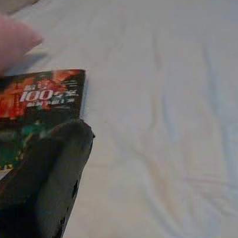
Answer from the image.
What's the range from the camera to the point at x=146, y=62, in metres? around 0.441 m
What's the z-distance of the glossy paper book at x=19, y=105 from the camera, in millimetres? around 346 mm
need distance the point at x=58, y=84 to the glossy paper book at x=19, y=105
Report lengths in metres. around 0.062 m
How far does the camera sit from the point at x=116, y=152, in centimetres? around 27.3 cm
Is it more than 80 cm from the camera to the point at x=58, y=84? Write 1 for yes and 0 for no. 0
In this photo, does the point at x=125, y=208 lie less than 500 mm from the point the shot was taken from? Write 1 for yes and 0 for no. 1
